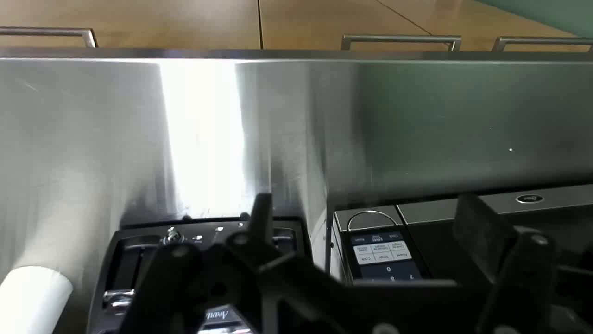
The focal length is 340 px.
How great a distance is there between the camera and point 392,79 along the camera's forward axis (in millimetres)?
402

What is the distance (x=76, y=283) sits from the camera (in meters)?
0.533

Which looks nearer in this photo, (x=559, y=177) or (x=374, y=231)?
(x=374, y=231)

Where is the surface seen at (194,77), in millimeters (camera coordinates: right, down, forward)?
(-114, -99, 371)

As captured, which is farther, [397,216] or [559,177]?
[559,177]

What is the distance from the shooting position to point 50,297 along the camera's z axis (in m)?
0.494

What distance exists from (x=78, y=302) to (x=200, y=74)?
1.480 feet

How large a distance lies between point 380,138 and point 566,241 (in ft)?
0.918

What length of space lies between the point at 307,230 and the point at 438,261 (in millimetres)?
188

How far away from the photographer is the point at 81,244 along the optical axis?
19.33 inches

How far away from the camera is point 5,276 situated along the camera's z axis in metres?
0.510

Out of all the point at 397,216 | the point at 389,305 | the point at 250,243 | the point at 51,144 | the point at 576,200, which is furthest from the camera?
the point at 576,200

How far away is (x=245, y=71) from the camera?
37.4 centimetres

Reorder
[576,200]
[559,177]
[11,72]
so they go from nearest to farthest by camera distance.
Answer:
[11,72]
[576,200]
[559,177]

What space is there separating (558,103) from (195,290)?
1.756ft

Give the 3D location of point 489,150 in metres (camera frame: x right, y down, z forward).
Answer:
(0.276, -0.025, 0.494)

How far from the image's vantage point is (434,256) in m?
0.421

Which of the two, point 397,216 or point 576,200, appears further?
point 576,200

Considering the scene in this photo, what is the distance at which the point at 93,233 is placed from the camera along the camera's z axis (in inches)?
18.99

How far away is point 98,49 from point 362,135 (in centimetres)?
31.9

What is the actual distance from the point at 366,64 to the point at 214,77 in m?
0.171

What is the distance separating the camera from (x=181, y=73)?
14.46 inches

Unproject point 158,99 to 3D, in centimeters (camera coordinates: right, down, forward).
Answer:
(-15.8, -7.8, 38.0)
